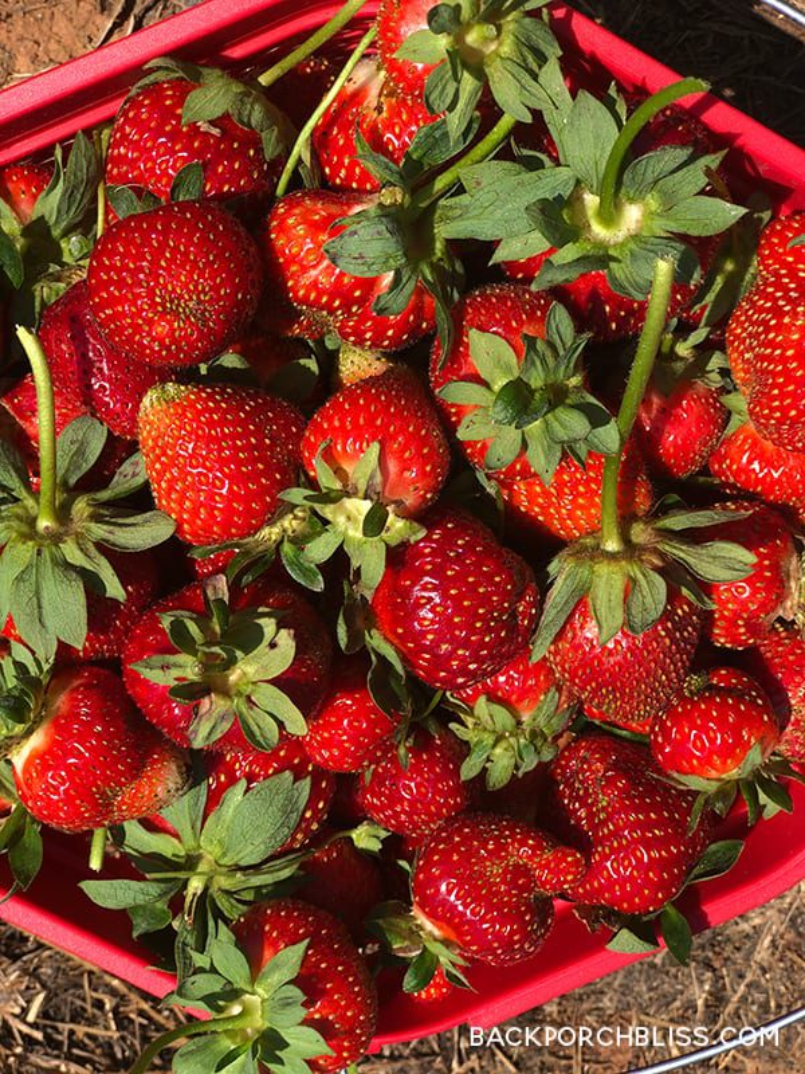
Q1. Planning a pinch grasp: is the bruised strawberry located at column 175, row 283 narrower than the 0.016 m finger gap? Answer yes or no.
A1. No.

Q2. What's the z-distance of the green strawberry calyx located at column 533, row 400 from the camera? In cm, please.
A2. About 31.3 cm.

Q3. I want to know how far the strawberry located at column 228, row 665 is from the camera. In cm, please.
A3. About 31.9 cm.

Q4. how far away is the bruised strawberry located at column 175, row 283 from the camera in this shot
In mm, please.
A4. About 317 mm.

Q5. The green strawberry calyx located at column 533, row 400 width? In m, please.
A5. About 0.033 m.

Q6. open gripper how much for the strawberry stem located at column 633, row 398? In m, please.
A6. About 0.003 m.

